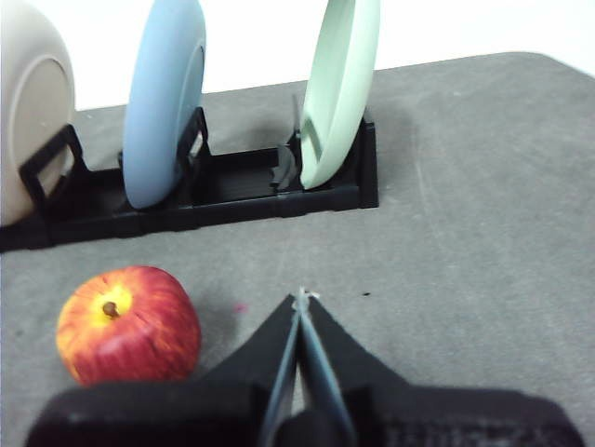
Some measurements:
Question: Give the depth of the apple at (127,324) relative to the camera. Give it in mm.
Answer: 213 millimetres

Question: Determine whether the spot at (520,314) is positioned farther from the camera than the spot at (513,149).
Answer: No

Question: Is the separation between the spot at (25,336) and the camera under 200 millimetres?
Answer: No

Question: Which one is closer up, the spot at (221,301) or the spot at (288,119)?
Answer: The spot at (221,301)

